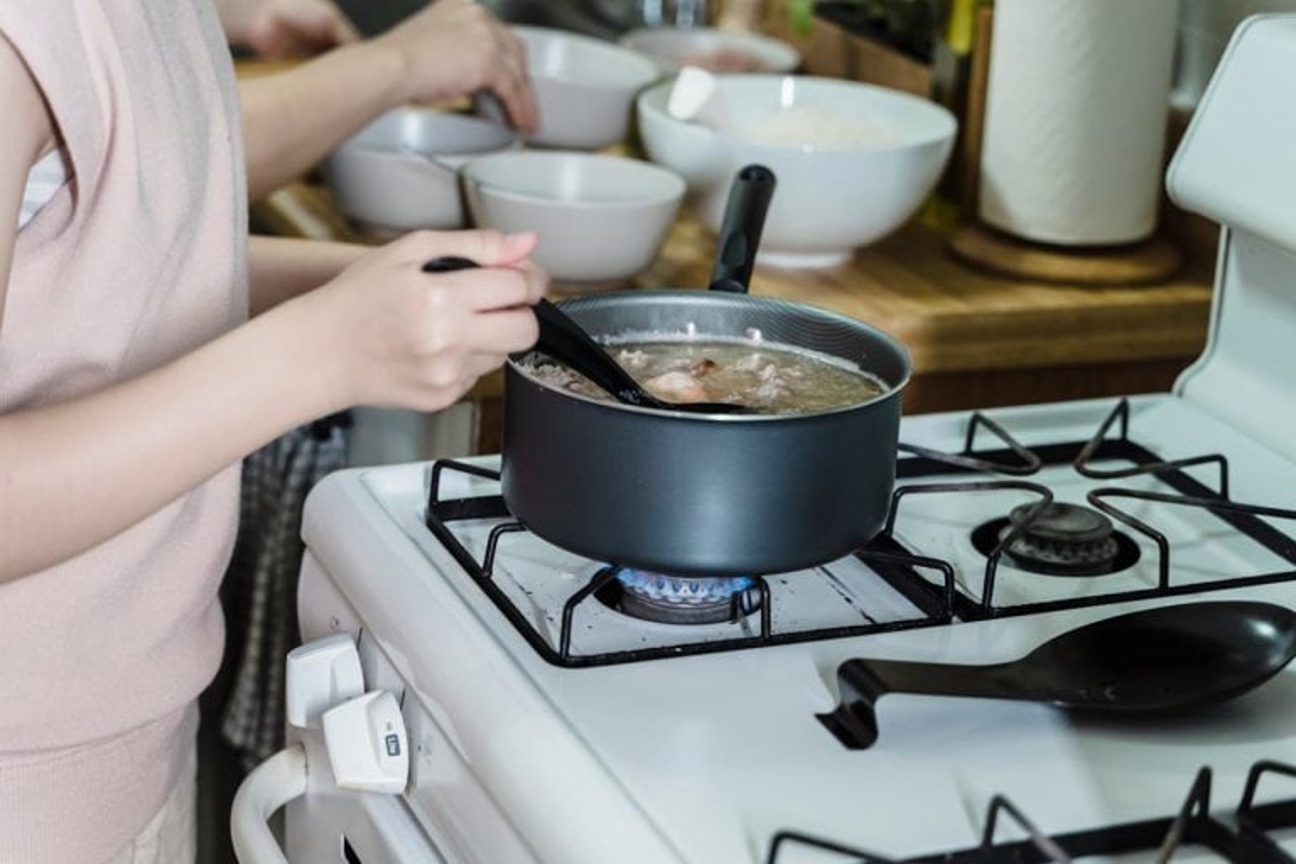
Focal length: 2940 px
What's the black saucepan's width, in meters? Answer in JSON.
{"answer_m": 0.18}
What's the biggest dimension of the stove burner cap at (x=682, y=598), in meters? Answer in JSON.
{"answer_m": 0.06}
